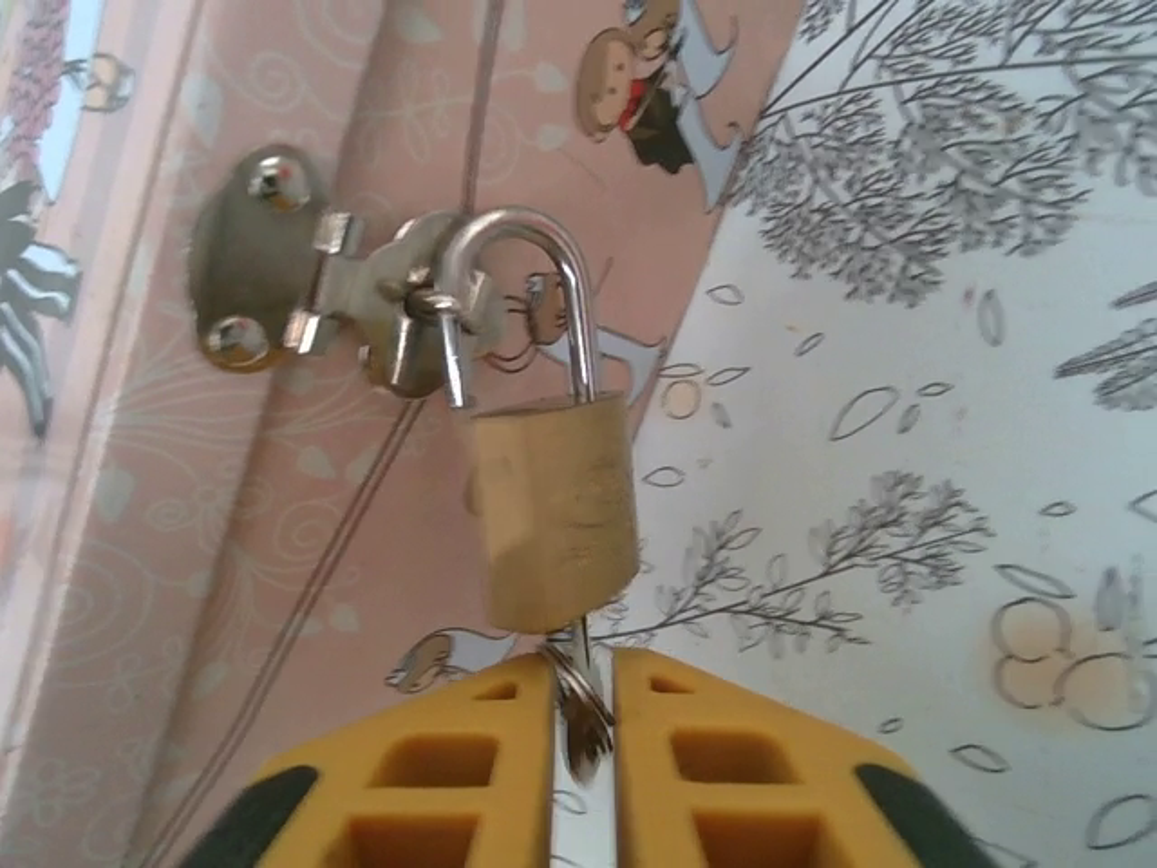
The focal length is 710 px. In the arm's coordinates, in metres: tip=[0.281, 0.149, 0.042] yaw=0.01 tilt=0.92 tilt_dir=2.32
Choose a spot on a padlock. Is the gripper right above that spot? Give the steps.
Padlock: pixel (552, 483)
Spot straight below the gripper: (584, 692)
Offset right in the picture ≈ 0.008 m (measured in the arm's xy plane; from this camera angle, the point appears left of the landing spot)
Offset up in the picture ≈ 0.026 m
Picture right, in the arm's axes = (cos(yaw), sin(yaw)) = (cos(0.01), sin(0.01)) = (1.000, 0.010)
Picture up, in the arm's axes = (-sin(yaw), cos(yaw)) = (-0.010, 1.000)
Move = offset right · picture right + offset up · picture up = 0.008 · (1.000, 0.010) + 0.026 · (-0.010, 1.000) = (0.008, 0.026) m
New position = tip + move = (0.281, 0.149) + (0.008, 0.026) = (0.289, 0.175) m
Length of the move = √(0.008² + 0.026²) = 0.027 m
Lined up (within 0.02 m)? 0.027 ≥ 0.02, so no
